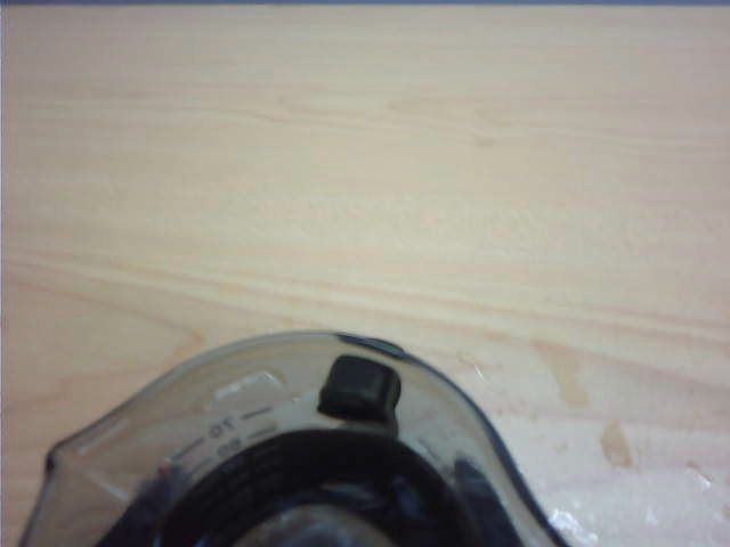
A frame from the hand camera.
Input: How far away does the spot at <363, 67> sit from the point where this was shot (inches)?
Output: 13.4in
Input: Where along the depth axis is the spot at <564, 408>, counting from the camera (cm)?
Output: 14.5cm
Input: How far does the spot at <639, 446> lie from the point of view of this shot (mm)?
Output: 136mm
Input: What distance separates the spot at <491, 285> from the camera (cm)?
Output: 18.3cm
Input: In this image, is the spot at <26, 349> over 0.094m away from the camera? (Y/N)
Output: Y
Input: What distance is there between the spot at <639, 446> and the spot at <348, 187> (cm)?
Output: 15.2cm
